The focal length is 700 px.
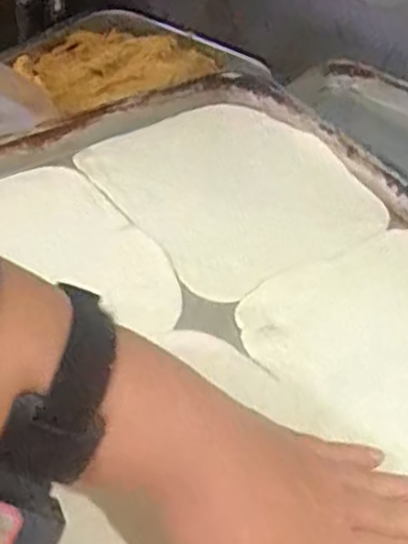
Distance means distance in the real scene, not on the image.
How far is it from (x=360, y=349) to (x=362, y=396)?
34mm

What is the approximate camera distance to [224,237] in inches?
19.65

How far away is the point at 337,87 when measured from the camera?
0.724 m

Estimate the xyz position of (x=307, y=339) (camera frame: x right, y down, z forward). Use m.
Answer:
(0.064, 0.041, 0.443)

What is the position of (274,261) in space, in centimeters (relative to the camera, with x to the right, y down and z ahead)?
(4.8, -0.8, 48.8)

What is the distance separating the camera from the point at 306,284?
0.476 meters

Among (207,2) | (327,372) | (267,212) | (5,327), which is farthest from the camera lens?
(207,2)

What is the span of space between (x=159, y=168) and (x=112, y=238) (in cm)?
9.3

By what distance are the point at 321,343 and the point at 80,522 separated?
18.4 cm

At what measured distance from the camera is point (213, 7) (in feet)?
3.628

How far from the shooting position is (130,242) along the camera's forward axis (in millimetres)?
478

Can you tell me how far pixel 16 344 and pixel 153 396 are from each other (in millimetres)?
55

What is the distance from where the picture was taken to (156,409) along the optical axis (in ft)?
0.877

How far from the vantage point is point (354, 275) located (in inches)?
19.18

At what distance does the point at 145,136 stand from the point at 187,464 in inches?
14.07

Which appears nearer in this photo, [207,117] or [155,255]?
[155,255]

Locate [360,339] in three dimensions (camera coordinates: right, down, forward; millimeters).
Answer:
(97, 41, 449)

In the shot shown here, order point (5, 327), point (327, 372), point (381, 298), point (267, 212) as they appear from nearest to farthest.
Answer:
point (5, 327) < point (327, 372) < point (381, 298) < point (267, 212)

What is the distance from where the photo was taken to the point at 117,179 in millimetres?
521

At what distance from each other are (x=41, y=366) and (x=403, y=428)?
0.236 m

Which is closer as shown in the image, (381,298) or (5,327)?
(5,327)

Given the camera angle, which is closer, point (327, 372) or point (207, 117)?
point (327, 372)

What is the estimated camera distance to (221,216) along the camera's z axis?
516 millimetres
